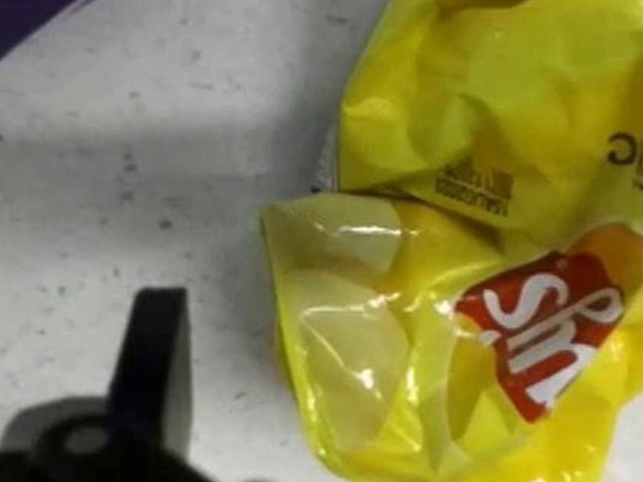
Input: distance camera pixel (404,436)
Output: 22.9 cm
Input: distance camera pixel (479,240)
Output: 22.0 cm
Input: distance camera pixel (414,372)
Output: 22.5 cm
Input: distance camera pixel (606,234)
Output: 21.3 cm
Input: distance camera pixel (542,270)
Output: 21.9 cm
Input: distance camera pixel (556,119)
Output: 20.8 cm
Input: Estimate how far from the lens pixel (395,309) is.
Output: 22.3 cm
